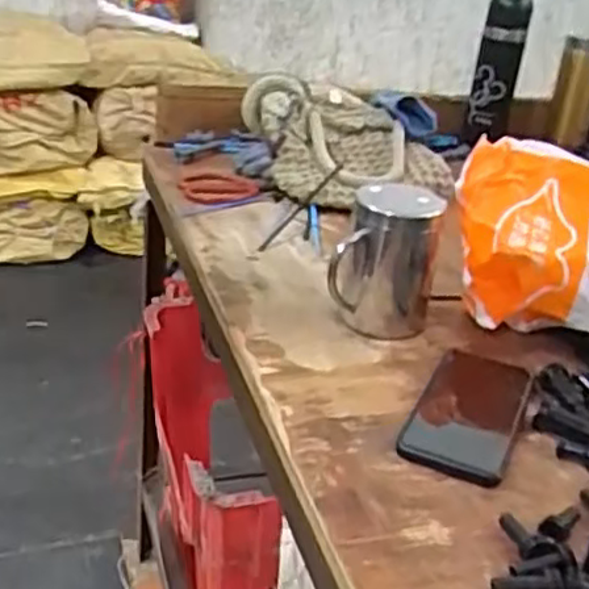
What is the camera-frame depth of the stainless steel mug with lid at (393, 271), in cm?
72.4
